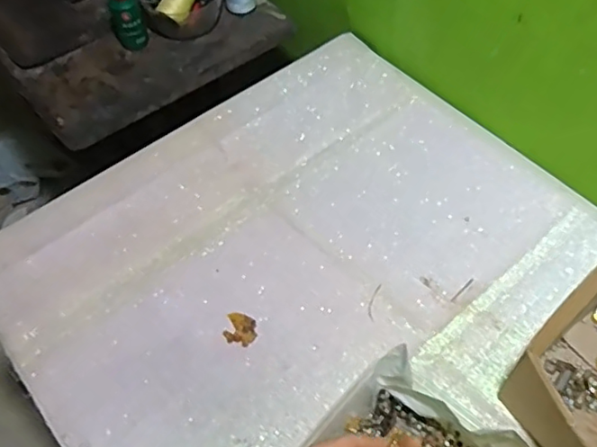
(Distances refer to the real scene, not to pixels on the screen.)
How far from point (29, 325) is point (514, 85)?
604 mm

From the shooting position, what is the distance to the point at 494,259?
2.150 ft

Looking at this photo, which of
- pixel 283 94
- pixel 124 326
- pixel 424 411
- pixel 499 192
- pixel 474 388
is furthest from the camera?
pixel 283 94

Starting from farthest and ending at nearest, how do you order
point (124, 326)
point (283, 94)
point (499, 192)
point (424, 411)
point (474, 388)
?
point (283, 94), point (499, 192), point (124, 326), point (474, 388), point (424, 411)

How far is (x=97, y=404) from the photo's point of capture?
23.30 inches

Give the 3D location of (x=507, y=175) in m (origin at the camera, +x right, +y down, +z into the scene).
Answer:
(0.256, -0.059, 0.718)

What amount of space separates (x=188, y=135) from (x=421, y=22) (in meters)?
0.329

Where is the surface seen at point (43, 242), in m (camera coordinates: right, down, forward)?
(-0.289, 0.021, 0.699)

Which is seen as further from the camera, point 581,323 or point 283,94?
point 283,94

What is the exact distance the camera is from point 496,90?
71.6 cm

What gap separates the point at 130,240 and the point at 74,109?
0.820 ft

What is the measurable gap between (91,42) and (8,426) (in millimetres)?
846

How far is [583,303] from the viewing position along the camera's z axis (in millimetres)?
512

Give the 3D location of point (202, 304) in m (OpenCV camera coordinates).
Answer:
(-0.101, 0.086, 0.645)

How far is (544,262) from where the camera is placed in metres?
0.650

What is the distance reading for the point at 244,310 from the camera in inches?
25.12

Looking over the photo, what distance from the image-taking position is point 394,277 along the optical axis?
2.131 feet

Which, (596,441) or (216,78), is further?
(216,78)

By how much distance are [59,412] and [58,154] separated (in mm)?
1094

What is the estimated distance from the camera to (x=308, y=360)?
1.983ft

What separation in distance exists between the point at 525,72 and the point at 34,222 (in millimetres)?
595

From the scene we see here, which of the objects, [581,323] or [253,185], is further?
[253,185]

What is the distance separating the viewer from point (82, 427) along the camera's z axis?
579mm
